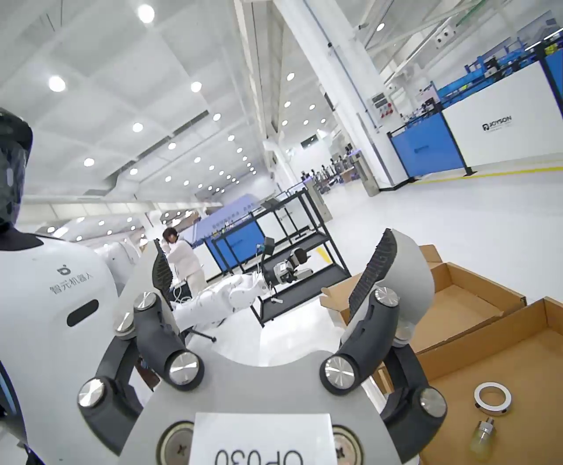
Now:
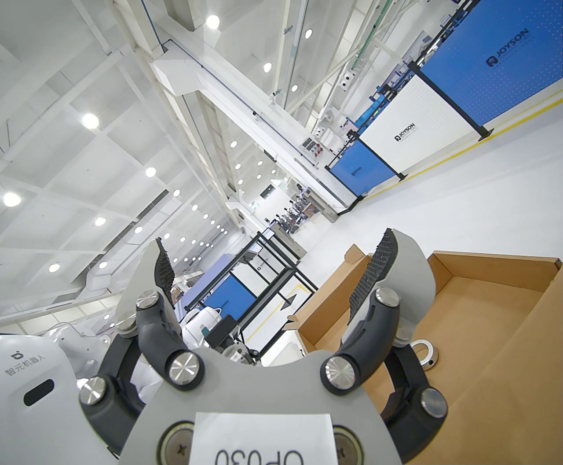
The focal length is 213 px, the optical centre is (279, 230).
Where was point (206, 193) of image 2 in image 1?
[246, 126]
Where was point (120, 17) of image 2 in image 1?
out of view
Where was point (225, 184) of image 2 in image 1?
[269, 121]
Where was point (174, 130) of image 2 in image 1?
[231, 44]
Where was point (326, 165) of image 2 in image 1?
[389, 132]
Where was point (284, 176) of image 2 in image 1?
[332, 129]
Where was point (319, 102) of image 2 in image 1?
[402, 52]
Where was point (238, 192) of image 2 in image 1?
[279, 133]
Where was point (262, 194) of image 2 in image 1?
[303, 143]
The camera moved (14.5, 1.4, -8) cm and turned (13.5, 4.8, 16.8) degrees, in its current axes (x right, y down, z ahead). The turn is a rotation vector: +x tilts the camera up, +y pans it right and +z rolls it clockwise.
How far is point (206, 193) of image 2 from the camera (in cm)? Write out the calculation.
In image 1: (246, 126)
Lens distortion: small
With the camera's turn undone = (246, 126) rotated by (-13.5, -4.8, -16.8) degrees = (211, 196)
Disparity in x = 211 − 206 = 5 px, too small to triangulate
Estimated depth ≈ 639.8 cm
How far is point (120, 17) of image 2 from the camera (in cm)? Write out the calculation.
In image 1: out of view, so can't triangulate
Estimated depth ≈ 204.8 cm
